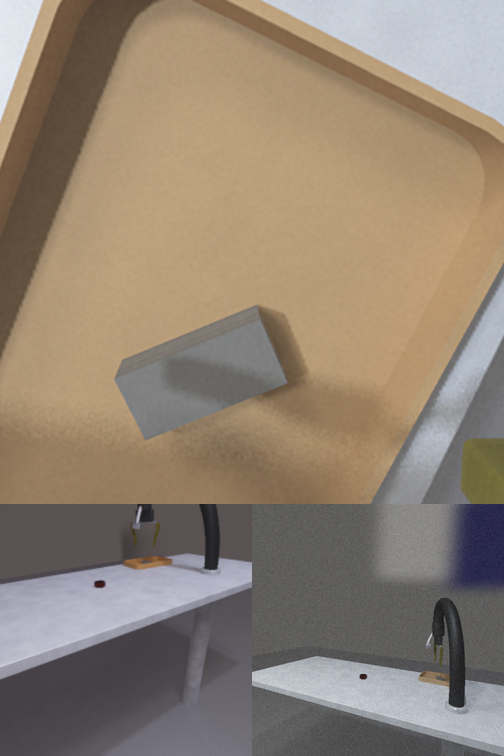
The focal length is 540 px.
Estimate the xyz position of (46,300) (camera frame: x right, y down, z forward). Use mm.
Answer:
(-72, 17, 191)

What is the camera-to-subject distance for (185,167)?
7.26 inches

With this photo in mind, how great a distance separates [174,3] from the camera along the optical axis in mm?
173

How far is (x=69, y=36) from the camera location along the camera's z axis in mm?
169

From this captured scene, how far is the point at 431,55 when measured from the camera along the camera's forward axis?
0.605ft

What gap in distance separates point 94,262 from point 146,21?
81 mm

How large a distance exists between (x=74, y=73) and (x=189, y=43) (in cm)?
3.8

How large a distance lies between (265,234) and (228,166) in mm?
27

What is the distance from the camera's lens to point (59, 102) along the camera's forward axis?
17.8 centimetres

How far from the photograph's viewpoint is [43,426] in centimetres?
20.2

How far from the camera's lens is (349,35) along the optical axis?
181 mm

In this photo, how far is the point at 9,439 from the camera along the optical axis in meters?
0.202

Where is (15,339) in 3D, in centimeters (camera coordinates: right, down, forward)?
(-8.4, 3.1, 19.4)

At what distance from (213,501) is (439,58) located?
0.184 m

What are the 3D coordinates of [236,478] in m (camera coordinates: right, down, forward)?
(-0.006, 0.088, 0.211)

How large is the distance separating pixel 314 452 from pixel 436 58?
151 mm

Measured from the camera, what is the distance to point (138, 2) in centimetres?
17.3

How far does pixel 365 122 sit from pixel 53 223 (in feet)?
0.366
